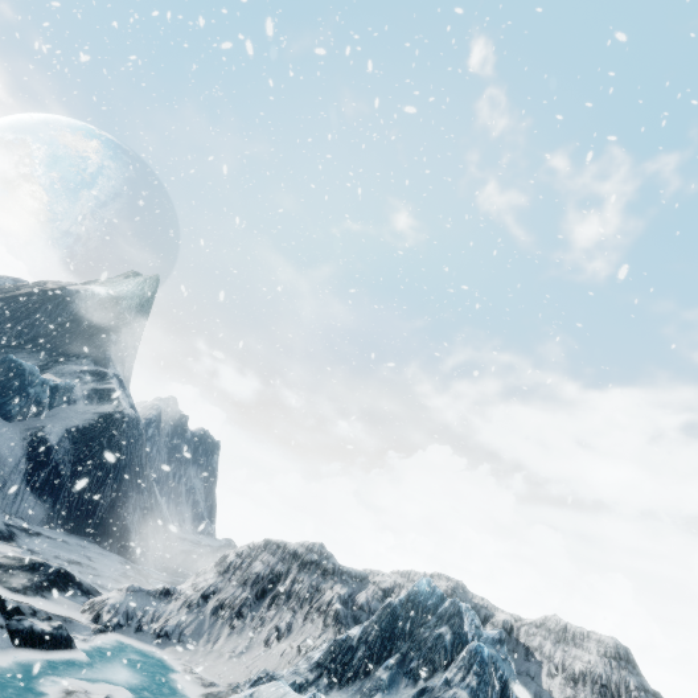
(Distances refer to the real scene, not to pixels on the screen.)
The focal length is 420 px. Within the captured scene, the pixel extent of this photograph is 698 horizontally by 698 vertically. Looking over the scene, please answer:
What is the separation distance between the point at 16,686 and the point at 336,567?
12.5m

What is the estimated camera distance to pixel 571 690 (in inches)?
519

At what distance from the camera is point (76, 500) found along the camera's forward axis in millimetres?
32202

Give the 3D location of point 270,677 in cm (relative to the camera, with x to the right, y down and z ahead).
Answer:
(-233, 986, 1250)

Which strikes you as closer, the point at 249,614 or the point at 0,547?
the point at 249,614

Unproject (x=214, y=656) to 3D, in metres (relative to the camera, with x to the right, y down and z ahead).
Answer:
(-4.70, 10.87, 14.82)

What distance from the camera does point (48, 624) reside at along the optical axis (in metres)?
11.4

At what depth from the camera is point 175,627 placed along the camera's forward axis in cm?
1544

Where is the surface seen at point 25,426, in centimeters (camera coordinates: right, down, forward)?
(-2480, 604, 3342)

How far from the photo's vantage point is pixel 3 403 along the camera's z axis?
33404 millimetres

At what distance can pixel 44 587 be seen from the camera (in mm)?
15354

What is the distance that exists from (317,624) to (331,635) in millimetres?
698

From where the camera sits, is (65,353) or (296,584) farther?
(65,353)

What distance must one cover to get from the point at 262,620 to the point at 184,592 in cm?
348

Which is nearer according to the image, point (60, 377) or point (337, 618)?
point (337, 618)

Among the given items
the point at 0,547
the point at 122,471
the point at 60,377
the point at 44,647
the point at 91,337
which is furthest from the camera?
the point at 91,337

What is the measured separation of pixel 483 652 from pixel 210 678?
8.84m

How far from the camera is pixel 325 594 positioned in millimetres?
18049

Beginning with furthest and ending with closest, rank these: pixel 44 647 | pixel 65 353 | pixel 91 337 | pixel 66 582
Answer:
pixel 91 337
pixel 65 353
pixel 66 582
pixel 44 647

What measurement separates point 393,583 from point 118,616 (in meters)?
11.3

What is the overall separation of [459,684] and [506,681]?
2.03 meters

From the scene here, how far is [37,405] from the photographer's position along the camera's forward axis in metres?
35.3

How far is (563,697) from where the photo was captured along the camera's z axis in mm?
13185
